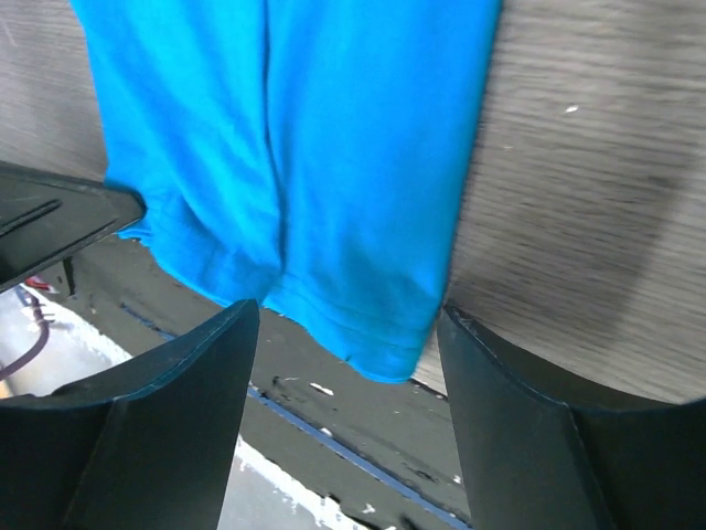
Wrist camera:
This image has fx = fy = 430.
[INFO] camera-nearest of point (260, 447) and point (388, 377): Point (388, 377).
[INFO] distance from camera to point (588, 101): 10.6 cm.
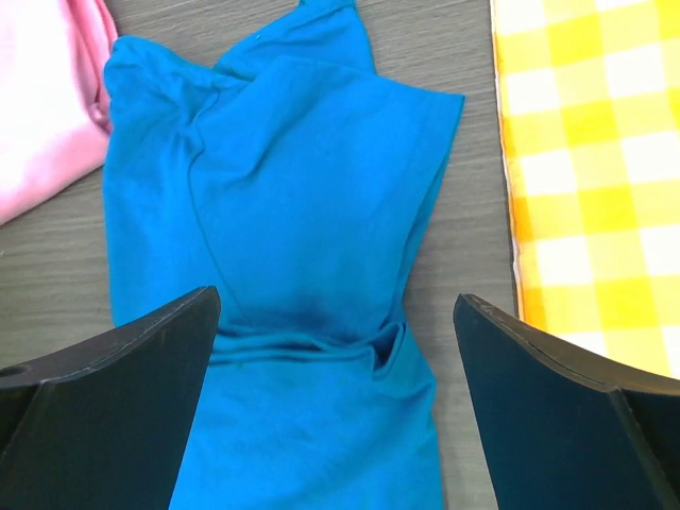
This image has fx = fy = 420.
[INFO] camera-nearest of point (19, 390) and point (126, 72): Point (19, 390).
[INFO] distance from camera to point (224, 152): 27.1 cm.
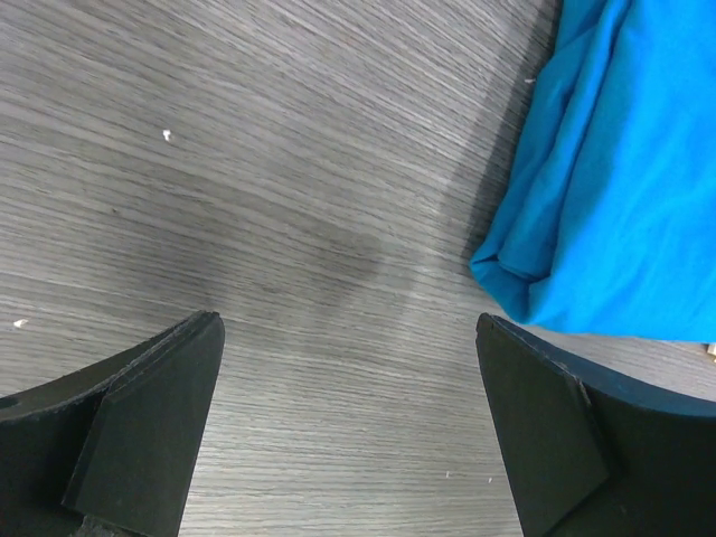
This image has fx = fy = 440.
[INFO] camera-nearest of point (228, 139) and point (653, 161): Point (228, 139).
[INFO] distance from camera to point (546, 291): 17.0 cm.
